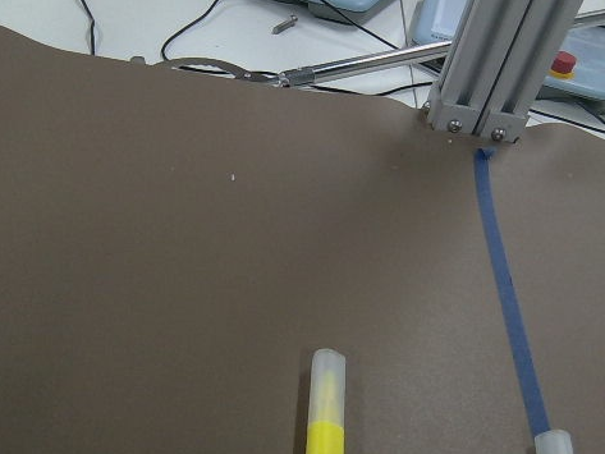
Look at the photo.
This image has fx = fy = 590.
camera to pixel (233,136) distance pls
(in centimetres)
39.1 centimetres.
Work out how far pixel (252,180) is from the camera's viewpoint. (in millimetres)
363 millimetres.
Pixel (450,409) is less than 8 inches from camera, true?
No.
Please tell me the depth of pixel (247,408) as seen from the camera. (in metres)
0.253 metres.
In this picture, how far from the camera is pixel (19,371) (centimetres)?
25.0 centimetres.
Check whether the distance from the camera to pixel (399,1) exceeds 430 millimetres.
Yes.
